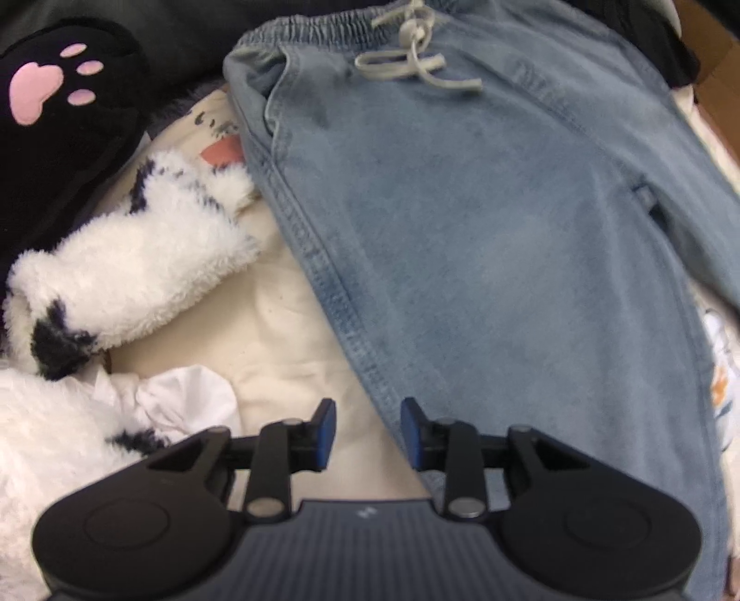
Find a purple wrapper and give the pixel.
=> I can't find the purple wrapper in this picture.
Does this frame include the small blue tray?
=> No.
Where in the image do you see the cream printed sheet, and how far from the camera (in meters)?
=> x=282, y=333, 0.206 m
Find the depth of the crumpled white cloth. Give it in meters.
=> 0.175 m.
